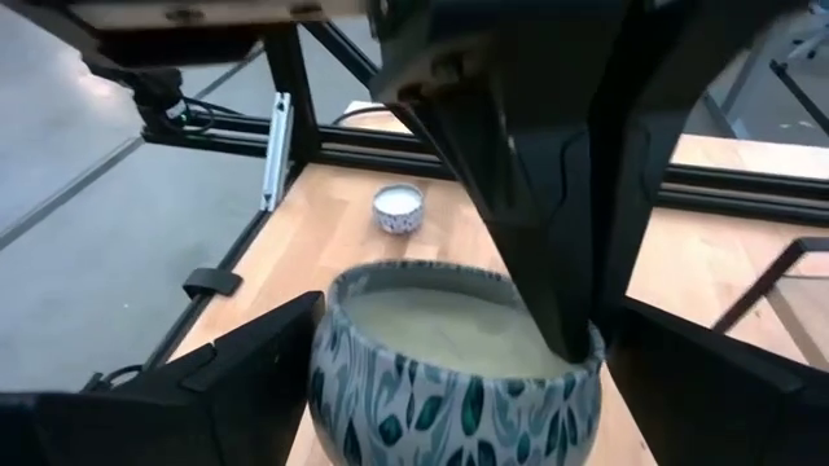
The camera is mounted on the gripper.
Input: how far left or right do the fingers have to go to be in line with the small white candle cup at pixel (398, 199)
Reply in plain English.
Output: From here, 0.03 meters left.
Input: Measured only along the gripper's pointing direction, how far away from the fingertips is the small white candle cup at pixel (398, 199)? Reply in plain English.
Output: Close to 0.38 meters.
Input: tool tip to the patterned candle jar at pixel (428, 399), distance please
Reply in plain English.
Output: 0.04 meters away.
